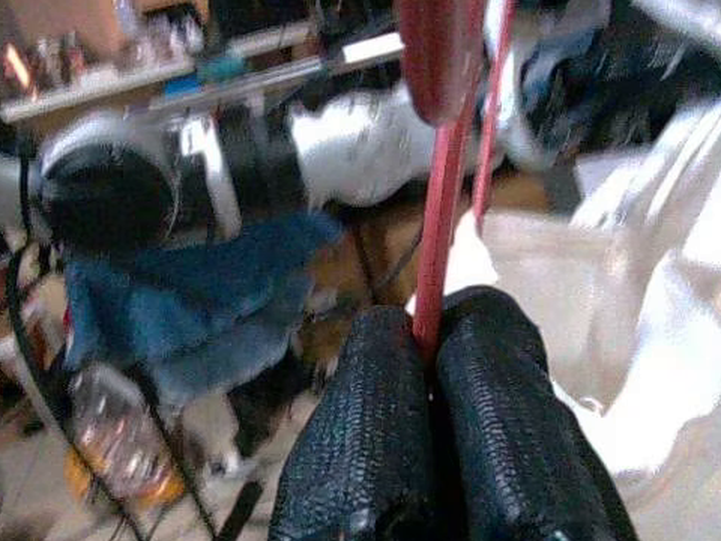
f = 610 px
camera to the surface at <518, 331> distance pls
~8.2 cm
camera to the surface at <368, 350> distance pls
~7.5 cm
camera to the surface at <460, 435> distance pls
~6.7 cm
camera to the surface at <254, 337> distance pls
~96.9 cm
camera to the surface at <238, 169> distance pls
~32.8 cm
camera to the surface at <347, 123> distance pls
~33.7 cm
